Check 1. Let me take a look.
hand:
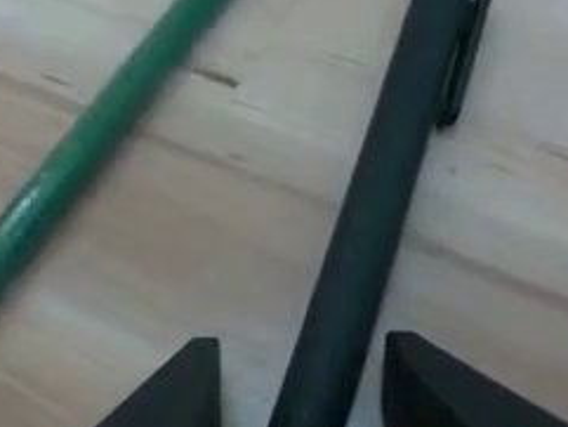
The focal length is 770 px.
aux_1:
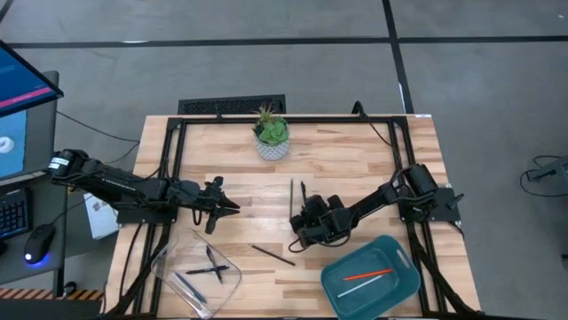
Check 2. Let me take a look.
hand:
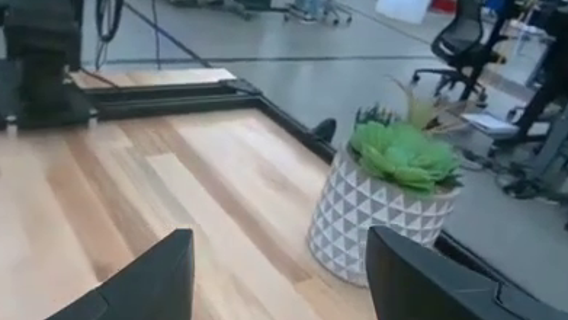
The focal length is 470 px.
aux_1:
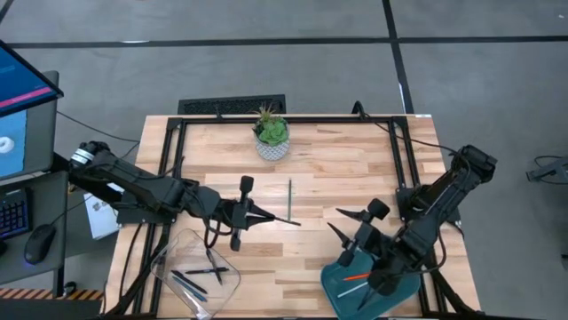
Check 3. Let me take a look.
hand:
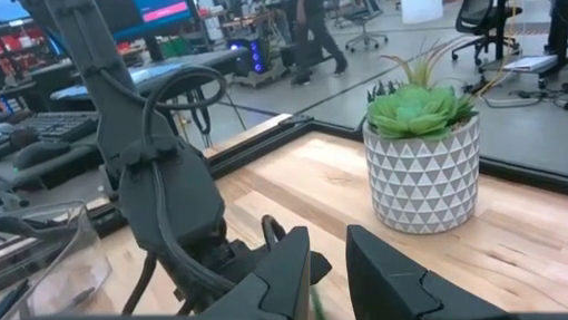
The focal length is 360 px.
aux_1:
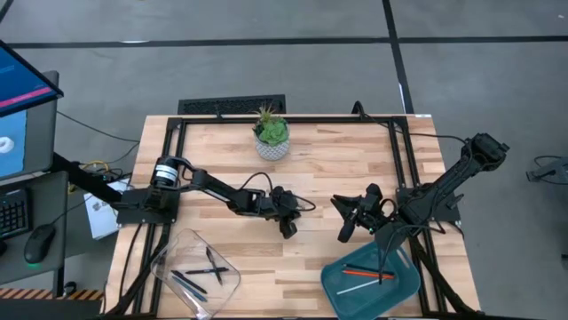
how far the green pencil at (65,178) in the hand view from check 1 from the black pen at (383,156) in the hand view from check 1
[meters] 0.05 metres
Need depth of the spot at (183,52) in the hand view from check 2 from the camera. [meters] 3.66 metres
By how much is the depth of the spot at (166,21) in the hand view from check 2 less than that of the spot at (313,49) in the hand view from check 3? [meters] 0.72 metres
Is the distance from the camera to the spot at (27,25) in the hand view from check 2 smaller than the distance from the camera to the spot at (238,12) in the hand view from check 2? Yes
